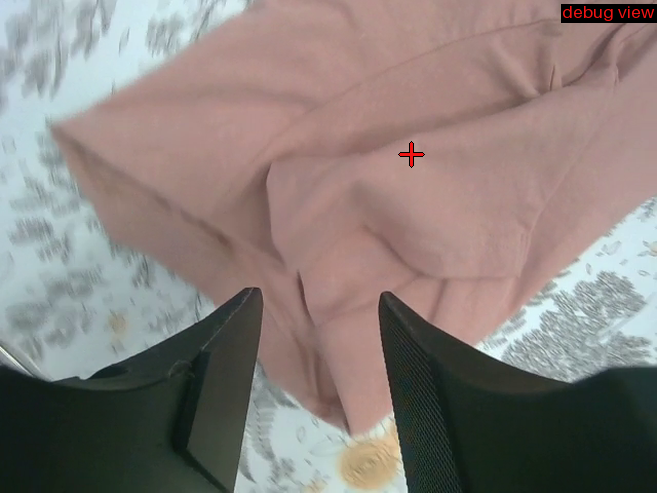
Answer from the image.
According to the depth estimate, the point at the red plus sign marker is 20.3 cm from the camera.
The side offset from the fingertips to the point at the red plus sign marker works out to 4.7 cm to the right.
